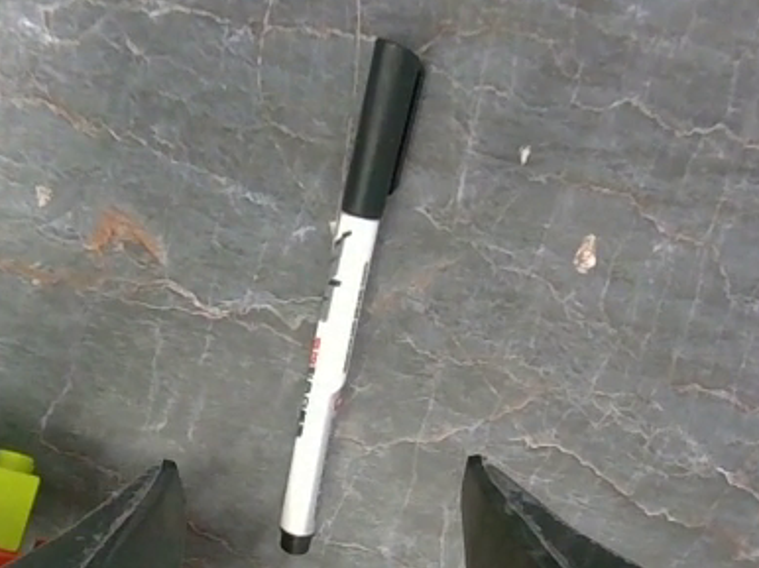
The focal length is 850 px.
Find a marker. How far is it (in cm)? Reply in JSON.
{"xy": [396, 67], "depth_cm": 20.0}
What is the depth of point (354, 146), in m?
0.21
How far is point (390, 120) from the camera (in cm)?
20.5
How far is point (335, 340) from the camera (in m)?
0.22
